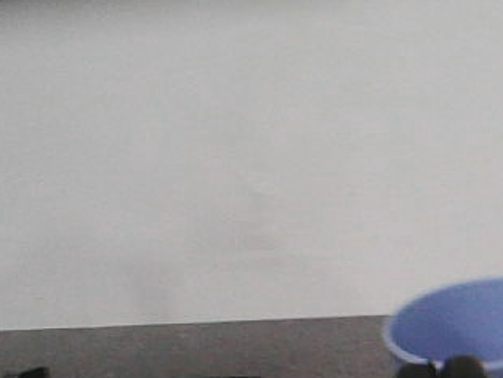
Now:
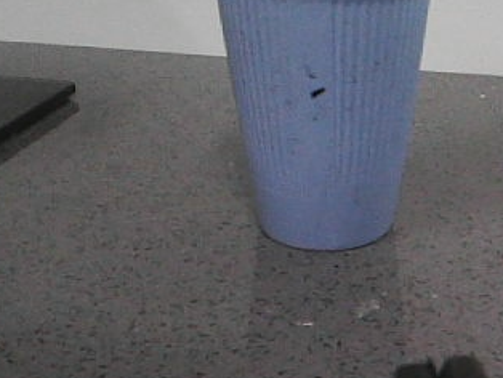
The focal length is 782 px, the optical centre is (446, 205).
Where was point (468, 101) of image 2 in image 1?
out of view
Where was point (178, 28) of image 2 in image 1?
[350, 293]
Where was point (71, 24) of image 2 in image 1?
[258, 302]
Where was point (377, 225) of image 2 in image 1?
out of view
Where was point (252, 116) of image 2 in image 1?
out of view
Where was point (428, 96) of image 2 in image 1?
out of view
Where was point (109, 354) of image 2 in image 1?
out of view
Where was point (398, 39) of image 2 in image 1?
out of view
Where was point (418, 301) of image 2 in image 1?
out of view
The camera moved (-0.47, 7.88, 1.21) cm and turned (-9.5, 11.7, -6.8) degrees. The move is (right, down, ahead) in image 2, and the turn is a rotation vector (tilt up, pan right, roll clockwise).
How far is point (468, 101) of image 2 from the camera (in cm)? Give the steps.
Match in image 1: out of view, so can't triangulate
Depth by eye: about 49.6 cm
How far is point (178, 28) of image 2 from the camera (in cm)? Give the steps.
Match in image 1: (350, 293)
Lens distortion: small
Without the rotation = (350, 293) rotated by (9.5, -11.7, 6.8) degrees = (180, 142)
Disparity in y = 142 - 28 = 114 px
Pixels from centre = 142 - 205 = -63 px
Depth = (focal length * move down - pixels from centre * move ahead) / disparity = (782 * 7.88 - (-63) * 1.21) / 114 = (6162.16 - (-76.23)) / 114 = 6238.39 / 114 = 54.7 cm
